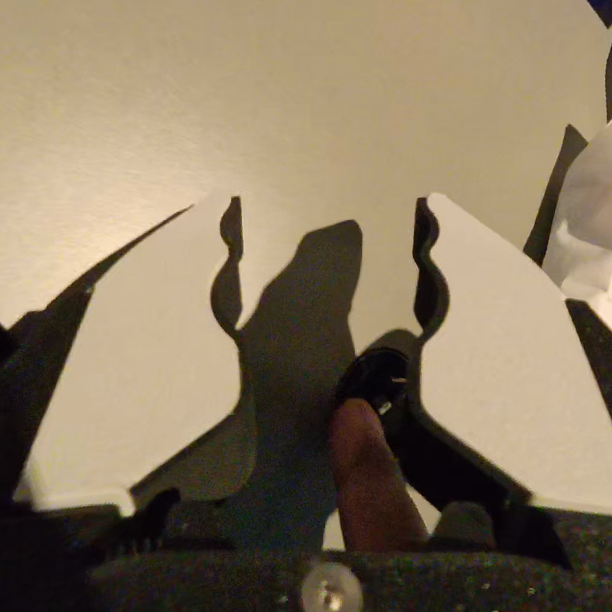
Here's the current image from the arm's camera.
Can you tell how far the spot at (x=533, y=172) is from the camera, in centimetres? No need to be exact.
Approximately 21 centimeters.
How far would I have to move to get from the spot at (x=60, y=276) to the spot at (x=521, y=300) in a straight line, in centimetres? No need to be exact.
Around 10 centimeters.
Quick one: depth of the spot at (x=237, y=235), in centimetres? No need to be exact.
That's 12 centimeters.
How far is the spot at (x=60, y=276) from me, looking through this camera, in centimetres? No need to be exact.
Its depth is about 13 centimeters.
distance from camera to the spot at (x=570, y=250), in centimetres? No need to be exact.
It's roughly 18 centimeters from the lens.
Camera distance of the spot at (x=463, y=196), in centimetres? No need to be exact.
It's about 19 centimeters away.
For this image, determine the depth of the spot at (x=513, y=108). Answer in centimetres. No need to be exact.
It's 20 centimeters away.
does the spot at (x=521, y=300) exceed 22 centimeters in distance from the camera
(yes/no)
No.
